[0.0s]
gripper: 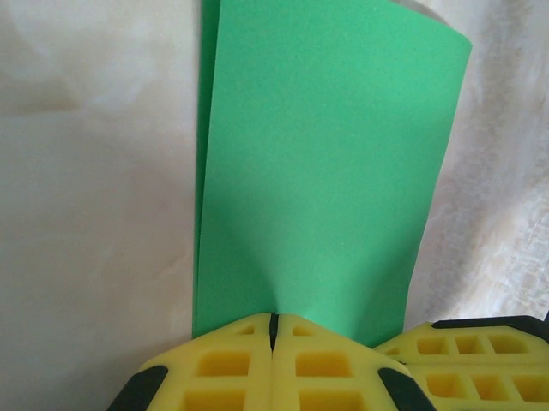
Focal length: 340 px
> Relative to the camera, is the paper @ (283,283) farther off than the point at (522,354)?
No
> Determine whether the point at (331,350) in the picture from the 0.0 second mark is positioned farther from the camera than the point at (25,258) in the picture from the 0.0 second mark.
Yes
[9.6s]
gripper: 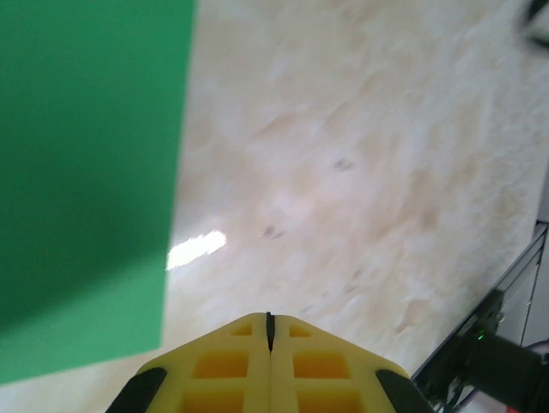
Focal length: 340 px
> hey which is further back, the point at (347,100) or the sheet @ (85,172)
That's the point at (347,100).
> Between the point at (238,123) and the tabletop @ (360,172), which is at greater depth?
That would be the tabletop @ (360,172).
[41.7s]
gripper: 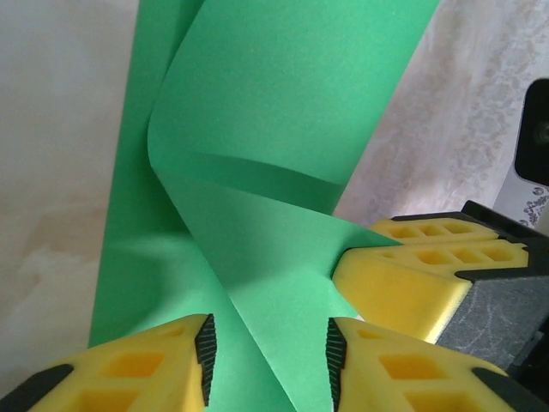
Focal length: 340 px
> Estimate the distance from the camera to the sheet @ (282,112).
About 10.5 cm.
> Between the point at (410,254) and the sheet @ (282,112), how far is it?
6.4 cm
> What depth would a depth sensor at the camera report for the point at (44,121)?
Approximately 6.1 cm.
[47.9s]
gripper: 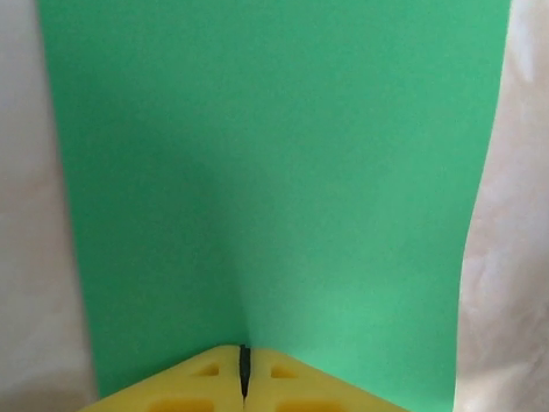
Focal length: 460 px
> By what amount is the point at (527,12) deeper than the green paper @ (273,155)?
2.8 cm farther.
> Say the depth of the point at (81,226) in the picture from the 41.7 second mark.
Around 7.3 cm.
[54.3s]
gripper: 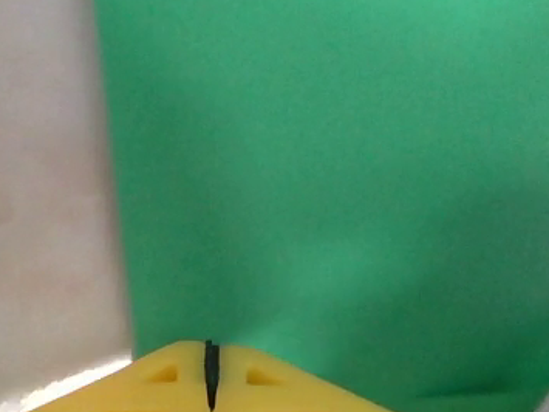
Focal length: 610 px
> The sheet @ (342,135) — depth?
Approximately 10.8 cm.
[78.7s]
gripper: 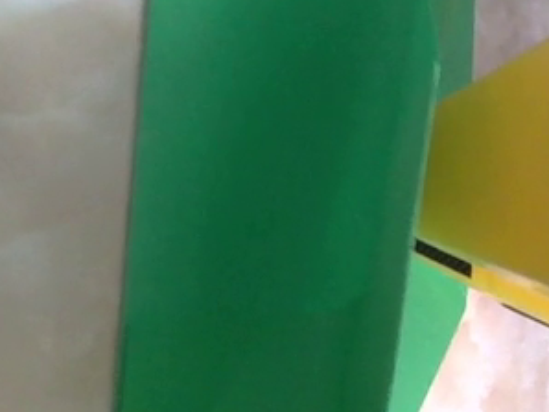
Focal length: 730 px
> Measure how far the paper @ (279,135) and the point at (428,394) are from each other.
Around 7.2 cm, point to point.
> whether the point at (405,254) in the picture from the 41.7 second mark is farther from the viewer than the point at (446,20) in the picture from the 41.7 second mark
No
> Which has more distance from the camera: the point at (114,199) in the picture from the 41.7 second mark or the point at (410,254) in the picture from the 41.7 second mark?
Probably the point at (410,254) in the picture from the 41.7 second mark.
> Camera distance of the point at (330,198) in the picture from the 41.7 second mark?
Depth: 14.3 cm.
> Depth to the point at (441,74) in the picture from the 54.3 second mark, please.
It's 11.3 cm away.
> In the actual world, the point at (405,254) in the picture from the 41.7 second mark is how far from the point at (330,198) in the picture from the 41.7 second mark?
4.1 cm or so.
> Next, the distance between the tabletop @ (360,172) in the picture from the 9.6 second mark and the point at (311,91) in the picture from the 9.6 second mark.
It's about 5.7 cm.
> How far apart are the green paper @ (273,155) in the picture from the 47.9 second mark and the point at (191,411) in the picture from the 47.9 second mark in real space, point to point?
The distance is about 4.6 cm.
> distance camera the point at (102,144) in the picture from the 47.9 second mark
Depth: 6.9 cm.
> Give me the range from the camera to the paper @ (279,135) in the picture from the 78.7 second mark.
Depth: 12.3 cm.
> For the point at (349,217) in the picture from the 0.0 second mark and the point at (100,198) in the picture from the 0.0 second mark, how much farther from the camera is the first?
3.8 cm farther.
